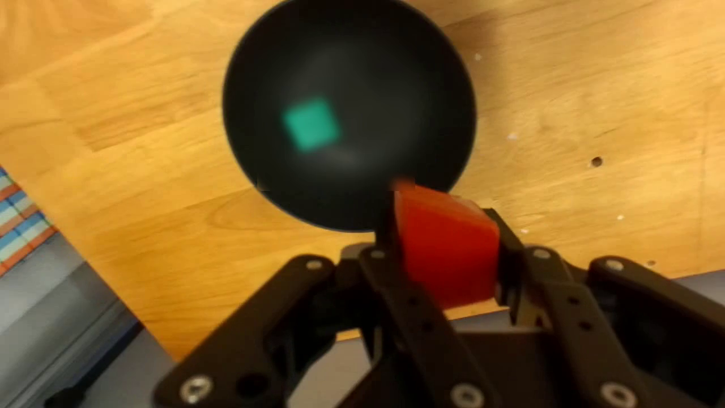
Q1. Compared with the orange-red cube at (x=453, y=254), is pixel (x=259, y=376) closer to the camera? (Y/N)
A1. Y

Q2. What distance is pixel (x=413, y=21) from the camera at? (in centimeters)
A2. I'd estimate 25.6 centimeters.

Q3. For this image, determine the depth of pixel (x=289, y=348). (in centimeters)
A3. Around 9.7 centimeters.

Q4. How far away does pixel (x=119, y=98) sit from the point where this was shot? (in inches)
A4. 13.8 inches or so.

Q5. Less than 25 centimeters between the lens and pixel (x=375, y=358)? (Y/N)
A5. Y

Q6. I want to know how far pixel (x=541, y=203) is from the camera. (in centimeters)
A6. I'd estimate 37.0 centimeters.

